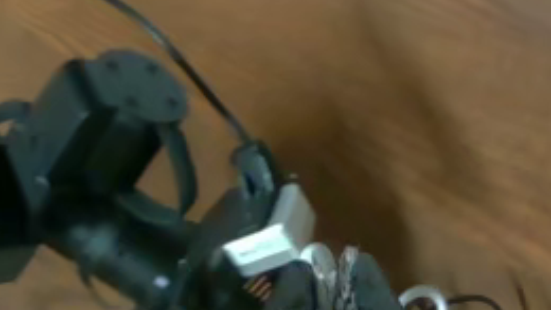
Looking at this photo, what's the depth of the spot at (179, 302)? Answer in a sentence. The spot at (179, 302) sits about 39.4 centimeters away.
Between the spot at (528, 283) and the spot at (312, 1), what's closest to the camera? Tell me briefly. The spot at (528, 283), I think.
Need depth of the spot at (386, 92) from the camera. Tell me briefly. Estimated at 63.8 centimeters.
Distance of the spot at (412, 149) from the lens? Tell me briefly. About 61.1 centimeters from the camera.
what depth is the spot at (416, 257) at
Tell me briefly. Depth: 57.8 centimeters.
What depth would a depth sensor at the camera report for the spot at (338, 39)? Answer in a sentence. The camera is 67.2 centimeters from the spot at (338, 39).
